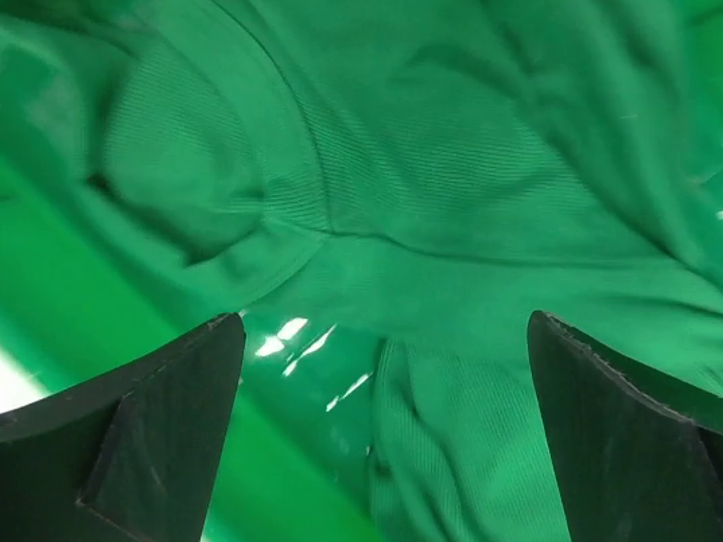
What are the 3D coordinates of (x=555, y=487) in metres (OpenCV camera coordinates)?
(0.084, 0.094, 0.225)

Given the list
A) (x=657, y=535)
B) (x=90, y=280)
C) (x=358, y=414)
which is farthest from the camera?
(x=358, y=414)

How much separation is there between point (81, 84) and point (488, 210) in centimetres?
15.7

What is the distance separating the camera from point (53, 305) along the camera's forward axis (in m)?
0.18

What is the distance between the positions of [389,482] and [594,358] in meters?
0.15

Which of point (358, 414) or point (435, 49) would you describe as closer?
point (435, 49)

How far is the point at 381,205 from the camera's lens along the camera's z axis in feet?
0.66

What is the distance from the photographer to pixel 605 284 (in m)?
0.20

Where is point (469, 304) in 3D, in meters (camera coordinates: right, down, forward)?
(0.043, 0.013, 0.209)

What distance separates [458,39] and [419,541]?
208 mm

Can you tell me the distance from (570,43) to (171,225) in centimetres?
16.5

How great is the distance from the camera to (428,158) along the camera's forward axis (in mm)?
197

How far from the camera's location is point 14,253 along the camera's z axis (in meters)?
0.18

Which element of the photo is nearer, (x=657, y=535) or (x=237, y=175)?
(x=657, y=535)

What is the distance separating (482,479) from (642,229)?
124 mm

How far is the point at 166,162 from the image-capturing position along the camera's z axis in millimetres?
204

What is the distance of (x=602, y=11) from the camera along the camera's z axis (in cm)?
17.5

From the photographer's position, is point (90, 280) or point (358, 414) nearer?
point (90, 280)

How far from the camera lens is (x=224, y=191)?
206 millimetres

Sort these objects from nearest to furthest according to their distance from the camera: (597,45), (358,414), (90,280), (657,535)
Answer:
(657,535) → (597,45) → (90,280) → (358,414)

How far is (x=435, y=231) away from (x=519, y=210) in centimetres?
3.3

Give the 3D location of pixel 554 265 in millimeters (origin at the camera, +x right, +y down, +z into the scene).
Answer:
(75, -2, 203)

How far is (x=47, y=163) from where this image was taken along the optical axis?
0.21m
